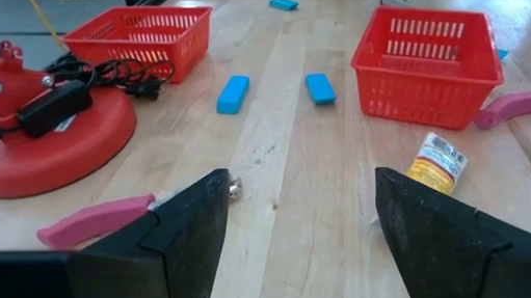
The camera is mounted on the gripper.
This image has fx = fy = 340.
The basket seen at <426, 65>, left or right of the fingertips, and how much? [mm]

About 168 mm right, I think.

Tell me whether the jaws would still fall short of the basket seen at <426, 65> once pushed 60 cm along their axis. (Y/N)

N

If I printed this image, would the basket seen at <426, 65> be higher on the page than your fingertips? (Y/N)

Y.

